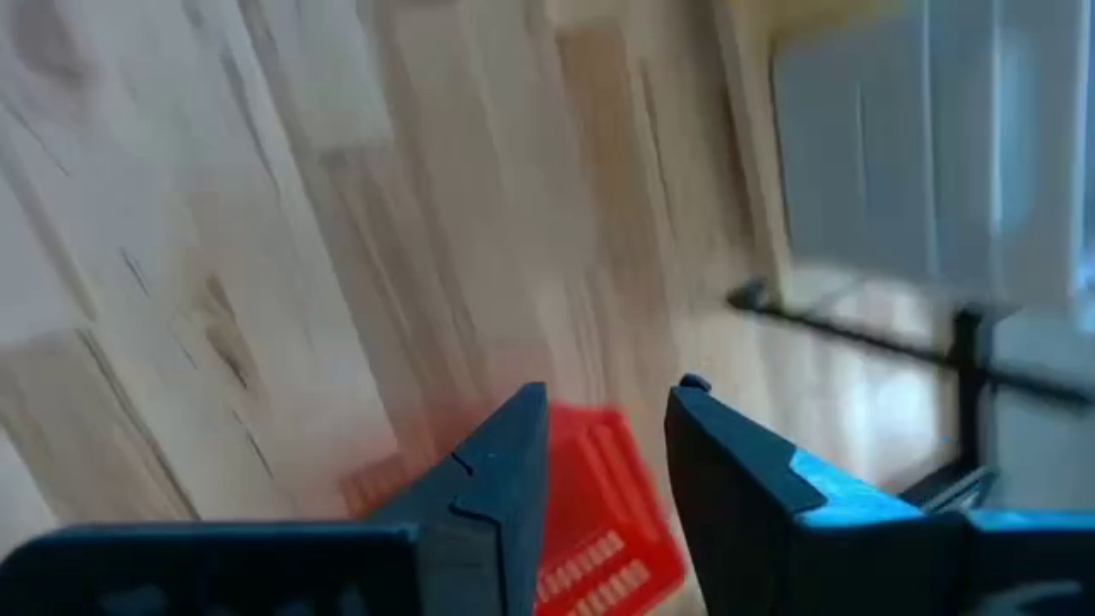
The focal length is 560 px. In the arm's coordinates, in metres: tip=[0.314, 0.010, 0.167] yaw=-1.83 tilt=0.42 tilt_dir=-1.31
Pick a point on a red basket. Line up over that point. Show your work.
Red basket: pixel (609, 572)
Spot straight below the gripper: (447, 295)
Error right in the picture: about 0.078 m
Error up in the picture: about -0.150 m
Picture right, in the arm's axes = (cos(yaw), sin(yaw)) = (cos(-1.83), sin(-1.83)) = (-0.256, -0.967)
Picture up, in the arm's axes = (-sin(yaw), cos(yaw)) = (0.967, -0.256)
Move = error right * picture right + error up * picture up = 0.078 * (-0.256, -0.967) + (-0.150) * (0.967, -0.256) = (-0.165, -0.037) m
Target = tip + move = (0.314, 0.010) + (-0.165, -0.037) = (0.149, -0.027) m
Distance to move = sqrt((-0.165)^2 + (-0.037)^2) = 0.169 m
Already lined up (within 0.02 m)? 0.169 >= 0.02, so no
